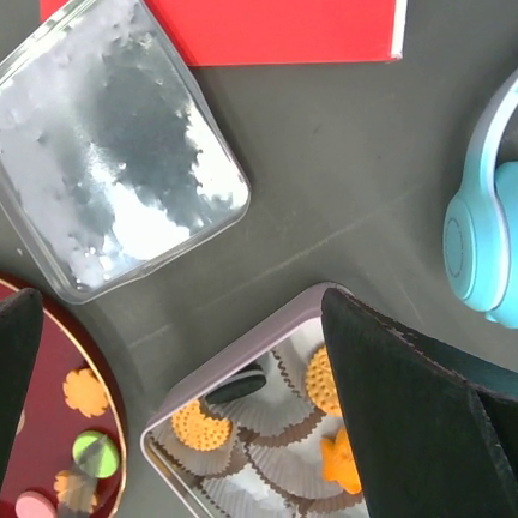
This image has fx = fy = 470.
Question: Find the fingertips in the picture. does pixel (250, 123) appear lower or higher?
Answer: higher

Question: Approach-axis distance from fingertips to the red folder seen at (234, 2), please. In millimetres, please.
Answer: 207

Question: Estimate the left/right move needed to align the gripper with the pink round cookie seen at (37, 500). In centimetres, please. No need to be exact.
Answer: 15 left

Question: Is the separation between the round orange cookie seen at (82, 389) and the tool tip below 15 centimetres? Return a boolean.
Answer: false

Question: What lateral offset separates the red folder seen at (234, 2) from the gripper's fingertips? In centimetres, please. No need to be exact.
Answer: 3 right

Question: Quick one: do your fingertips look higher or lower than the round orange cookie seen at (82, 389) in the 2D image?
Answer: higher

